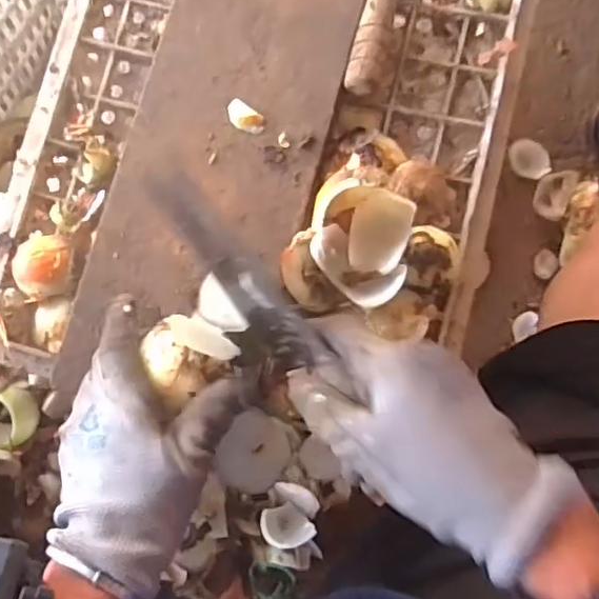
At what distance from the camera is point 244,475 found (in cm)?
41.0

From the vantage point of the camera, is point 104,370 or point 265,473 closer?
point 104,370

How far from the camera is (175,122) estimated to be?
0.446 meters

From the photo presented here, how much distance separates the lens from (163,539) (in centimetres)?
32.1

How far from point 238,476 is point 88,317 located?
0.149 meters

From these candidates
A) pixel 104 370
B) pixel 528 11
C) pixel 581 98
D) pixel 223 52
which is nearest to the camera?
pixel 104 370

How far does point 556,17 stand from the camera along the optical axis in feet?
2.733

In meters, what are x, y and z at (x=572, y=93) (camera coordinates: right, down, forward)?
(0.297, -0.238, 0.801)

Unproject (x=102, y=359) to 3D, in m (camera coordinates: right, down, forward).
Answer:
(-0.122, 0.036, 0.358)

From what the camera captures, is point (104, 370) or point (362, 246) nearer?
point (104, 370)

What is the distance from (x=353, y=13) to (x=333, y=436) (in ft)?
1.040

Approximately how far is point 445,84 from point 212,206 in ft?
0.641

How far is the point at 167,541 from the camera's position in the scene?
0.322 meters

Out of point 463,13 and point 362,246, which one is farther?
point 463,13

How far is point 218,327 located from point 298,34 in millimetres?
227

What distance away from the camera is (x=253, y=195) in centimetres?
44.3

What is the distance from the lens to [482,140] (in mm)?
478

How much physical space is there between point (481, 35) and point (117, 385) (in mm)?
368

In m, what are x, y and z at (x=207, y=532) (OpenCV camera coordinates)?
(-0.102, 0.237, 0.628)

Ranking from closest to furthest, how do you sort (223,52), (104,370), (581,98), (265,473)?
(104,370) < (265,473) < (223,52) < (581,98)

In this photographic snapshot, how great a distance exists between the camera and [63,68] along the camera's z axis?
0.454m

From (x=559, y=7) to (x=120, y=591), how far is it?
32.46 inches

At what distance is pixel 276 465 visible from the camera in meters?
0.412
